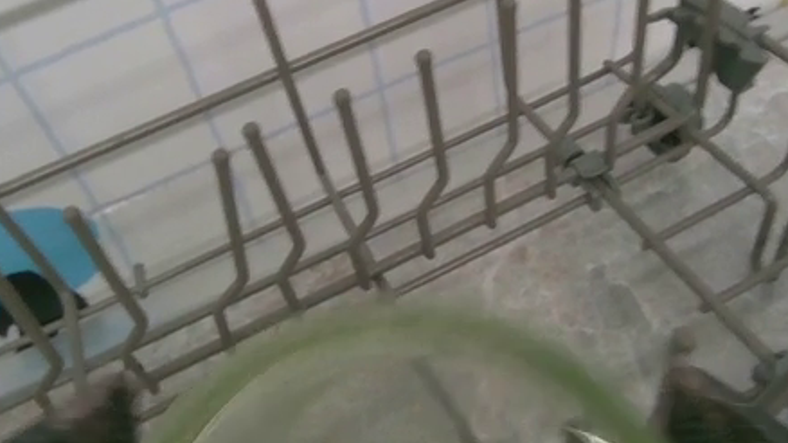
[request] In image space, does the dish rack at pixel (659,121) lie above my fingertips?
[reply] yes
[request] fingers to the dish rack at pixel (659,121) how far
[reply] roughly 9 in
